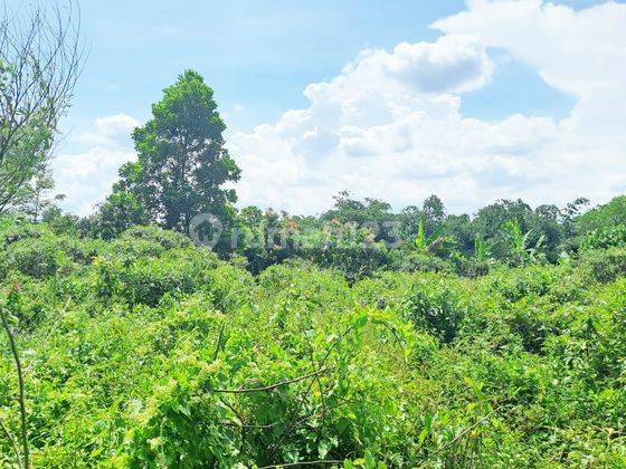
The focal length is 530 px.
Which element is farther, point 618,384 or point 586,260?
point 586,260

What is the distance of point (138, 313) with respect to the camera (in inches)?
281

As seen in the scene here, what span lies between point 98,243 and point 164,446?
13.2m

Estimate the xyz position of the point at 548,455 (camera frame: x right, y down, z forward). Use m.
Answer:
(1.67, 1.57, 3.85)

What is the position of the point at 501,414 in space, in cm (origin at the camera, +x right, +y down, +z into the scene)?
(164, 157, 469)

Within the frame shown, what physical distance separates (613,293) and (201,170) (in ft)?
61.6

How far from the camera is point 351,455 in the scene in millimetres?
2739

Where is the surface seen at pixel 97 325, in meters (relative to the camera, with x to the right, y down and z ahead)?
(-2.33, 0.99, 5.70)

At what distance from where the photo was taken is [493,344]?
21.2ft

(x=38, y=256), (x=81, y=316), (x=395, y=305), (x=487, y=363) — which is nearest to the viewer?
(x=487, y=363)

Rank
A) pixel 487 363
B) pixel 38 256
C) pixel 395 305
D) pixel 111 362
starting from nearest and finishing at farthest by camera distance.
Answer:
pixel 111 362 < pixel 487 363 < pixel 395 305 < pixel 38 256

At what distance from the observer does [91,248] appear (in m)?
13.6

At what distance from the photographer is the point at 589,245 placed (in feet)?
64.8

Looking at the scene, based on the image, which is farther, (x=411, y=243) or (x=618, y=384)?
(x=411, y=243)

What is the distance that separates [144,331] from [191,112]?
19.4m

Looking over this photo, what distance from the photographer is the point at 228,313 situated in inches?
292

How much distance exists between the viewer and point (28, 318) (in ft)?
23.0

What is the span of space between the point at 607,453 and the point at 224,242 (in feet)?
55.6

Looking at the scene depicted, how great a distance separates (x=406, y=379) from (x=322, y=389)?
1.95 m

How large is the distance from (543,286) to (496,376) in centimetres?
509

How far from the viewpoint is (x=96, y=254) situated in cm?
1340

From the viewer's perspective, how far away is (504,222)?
78.7 ft

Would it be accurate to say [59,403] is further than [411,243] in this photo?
No
